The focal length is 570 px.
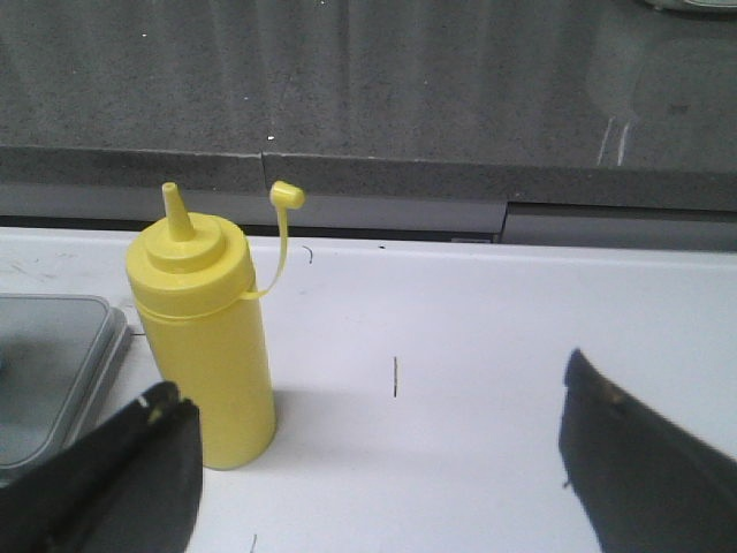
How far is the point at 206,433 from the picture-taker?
34.2 cm

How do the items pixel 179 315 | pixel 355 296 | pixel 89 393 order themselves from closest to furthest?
pixel 179 315 < pixel 89 393 < pixel 355 296

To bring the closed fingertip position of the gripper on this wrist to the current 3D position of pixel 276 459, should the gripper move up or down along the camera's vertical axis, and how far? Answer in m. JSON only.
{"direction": "down", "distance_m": 0.098}

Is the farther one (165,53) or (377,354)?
(165,53)

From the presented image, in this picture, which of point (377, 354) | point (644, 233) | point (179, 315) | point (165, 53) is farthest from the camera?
point (165, 53)

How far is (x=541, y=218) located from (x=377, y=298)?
181 millimetres

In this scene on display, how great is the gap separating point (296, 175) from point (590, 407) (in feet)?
1.411

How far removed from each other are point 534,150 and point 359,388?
0.263 metres

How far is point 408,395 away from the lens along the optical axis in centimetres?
41.8

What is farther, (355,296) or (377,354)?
(355,296)

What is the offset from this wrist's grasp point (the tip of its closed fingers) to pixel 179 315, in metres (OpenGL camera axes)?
(-0.093, 0.007, -0.159)

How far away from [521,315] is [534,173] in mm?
123

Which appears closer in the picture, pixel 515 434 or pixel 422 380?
pixel 515 434

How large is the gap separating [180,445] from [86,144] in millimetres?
468

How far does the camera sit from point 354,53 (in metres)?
0.673

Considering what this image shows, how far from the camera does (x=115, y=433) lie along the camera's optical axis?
0.294 feet

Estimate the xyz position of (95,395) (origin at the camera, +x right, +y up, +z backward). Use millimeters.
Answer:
(-187, -91, -395)

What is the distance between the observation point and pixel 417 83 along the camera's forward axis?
0.613 meters

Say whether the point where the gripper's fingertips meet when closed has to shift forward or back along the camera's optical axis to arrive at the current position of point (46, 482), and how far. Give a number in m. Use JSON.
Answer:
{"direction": "back", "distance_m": 0.040}

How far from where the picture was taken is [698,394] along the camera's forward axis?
0.424 metres

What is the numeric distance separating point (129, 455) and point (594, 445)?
0.077 metres

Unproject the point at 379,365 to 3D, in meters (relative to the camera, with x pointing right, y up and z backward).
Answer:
(0.011, -0.079, -0.440)

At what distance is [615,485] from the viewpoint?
9.3 centimetres

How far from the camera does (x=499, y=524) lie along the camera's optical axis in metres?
0.348

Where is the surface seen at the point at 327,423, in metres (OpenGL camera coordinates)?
(-0.026, -0.112, -0.399)

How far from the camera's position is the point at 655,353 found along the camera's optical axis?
1.488 ft

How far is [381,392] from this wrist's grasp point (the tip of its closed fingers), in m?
0.311
